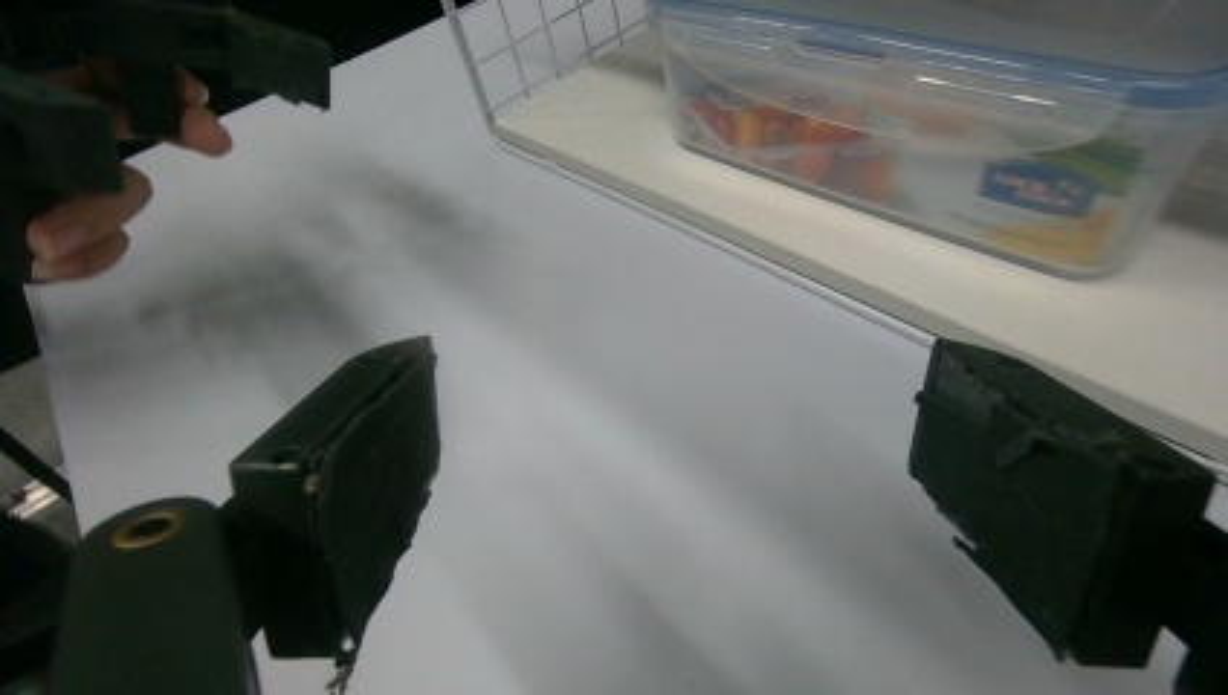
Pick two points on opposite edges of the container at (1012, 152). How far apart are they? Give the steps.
True size ≈ 17.7 cm
Edges: (671, 97), (1181, 174)
Apparent size = √((1181 - 671)² + (174 - 97)²) = 516 px
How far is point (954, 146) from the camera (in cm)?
19.6
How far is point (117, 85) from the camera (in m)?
0.231
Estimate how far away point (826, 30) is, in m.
0.202
